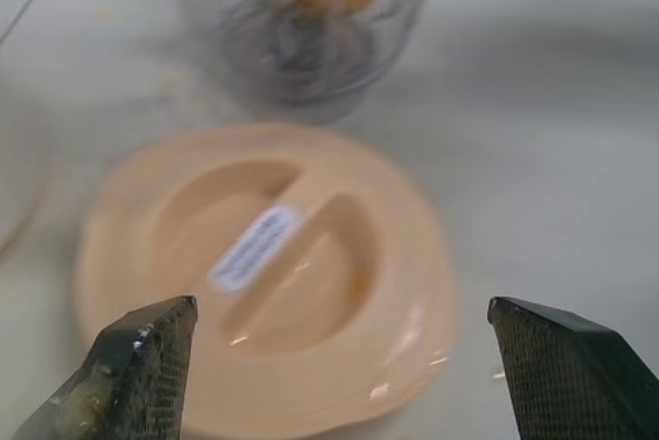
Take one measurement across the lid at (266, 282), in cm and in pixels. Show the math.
Real size: about 12.8 cm
Edges: (77, 311), (445, 256)
Size in the image = sqrt((445 - 77)^2 + (311 - 256)^2) = 372 px
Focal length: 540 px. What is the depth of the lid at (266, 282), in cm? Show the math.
Distance from the camera = focal length * real size / size in the image = 540 * 12.8 / 372 = 18.6 cm
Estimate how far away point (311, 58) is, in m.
0.244
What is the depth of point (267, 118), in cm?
24.0
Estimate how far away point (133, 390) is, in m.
0.066
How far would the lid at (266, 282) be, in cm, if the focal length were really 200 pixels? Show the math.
Distance from the camera = focal length * real size / size in the image = 200 * 12.8 / 372 = 6.9 cm
